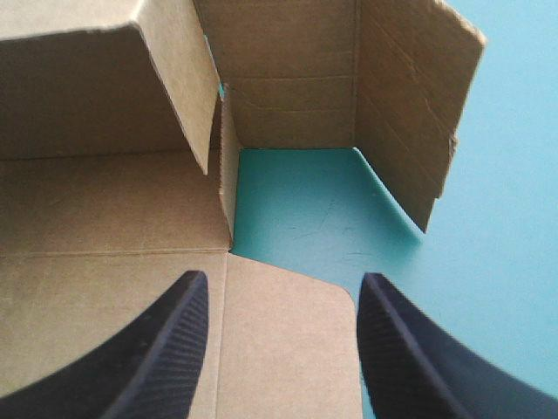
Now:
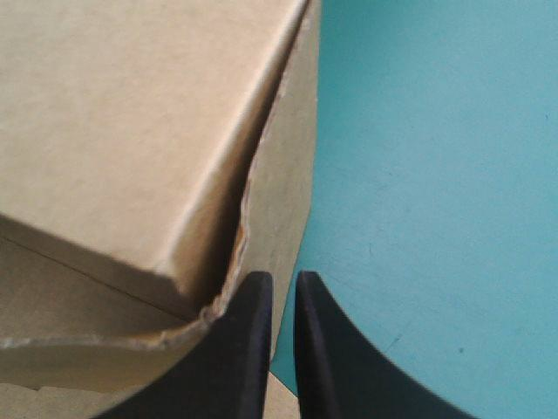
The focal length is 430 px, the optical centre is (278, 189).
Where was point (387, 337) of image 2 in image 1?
[326, 205]
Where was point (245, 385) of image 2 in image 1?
on the gripper
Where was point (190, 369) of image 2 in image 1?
on the gripper
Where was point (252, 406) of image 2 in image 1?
on the gripper
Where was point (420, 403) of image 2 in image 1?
on the gripper
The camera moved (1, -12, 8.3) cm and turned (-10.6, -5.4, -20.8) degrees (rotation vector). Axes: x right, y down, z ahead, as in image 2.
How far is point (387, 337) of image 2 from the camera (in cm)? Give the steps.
In image 1: (326, 205)
Lens distortion: small
Without the rotation = (326, 205) rotated by (10.6, 5.4, 20.8) degrees = (373, 150)
Disparity in y = 150 - 337 = -187 px
Pixels from centre = 150 - 189 = -39 px
Depth = (focal length * move down - pixels from centre * move ahead) / disparity = (430 * (-12) - (-39) * 8.3) / (-187) = (-5160 - (-323.7)) / (-187) = -4836.3 / (-187) = 25.9 cm
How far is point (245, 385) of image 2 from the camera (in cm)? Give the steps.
In image 1: it moves with the camera, so can't triangulate
Depth by eye: about 6.8 cm
